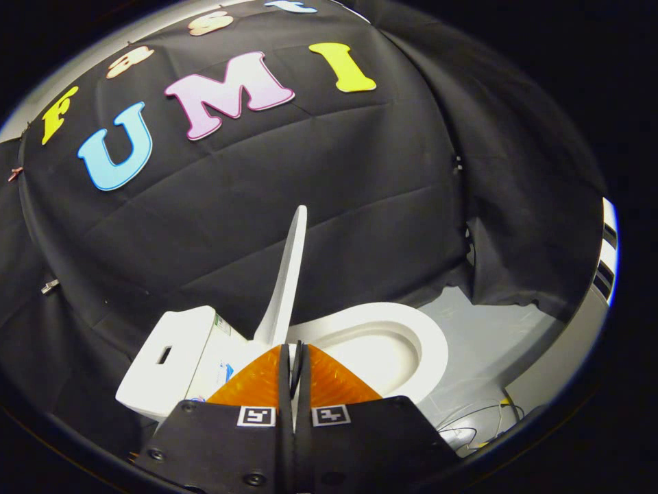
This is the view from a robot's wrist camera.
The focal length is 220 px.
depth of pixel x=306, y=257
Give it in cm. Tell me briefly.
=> Its depth is about 75.2 cm.
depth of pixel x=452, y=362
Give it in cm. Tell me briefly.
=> Its depth is about 62.4 cm.
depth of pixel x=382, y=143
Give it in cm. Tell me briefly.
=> Its depth is about 68.9 cm.
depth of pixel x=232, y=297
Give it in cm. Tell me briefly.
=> Its depth is about 71.5 cm.
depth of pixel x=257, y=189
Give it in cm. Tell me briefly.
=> Its depth is about 62.9 cm.
